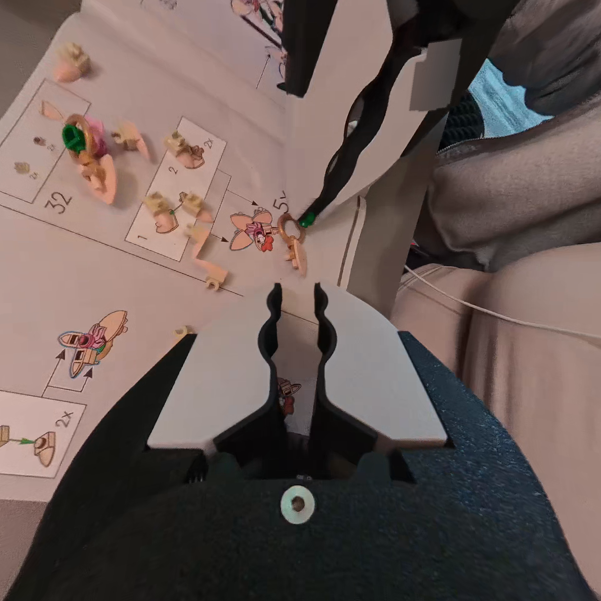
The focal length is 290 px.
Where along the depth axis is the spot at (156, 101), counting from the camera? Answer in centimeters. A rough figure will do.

It's 15cm away.

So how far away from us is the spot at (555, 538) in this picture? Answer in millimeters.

Estimated at 48mm.

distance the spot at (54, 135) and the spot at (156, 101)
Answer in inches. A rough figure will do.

They're about 2in apart.

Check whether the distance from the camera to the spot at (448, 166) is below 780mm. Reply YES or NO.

YES

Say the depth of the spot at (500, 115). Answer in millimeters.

About 1064mm from the camera.

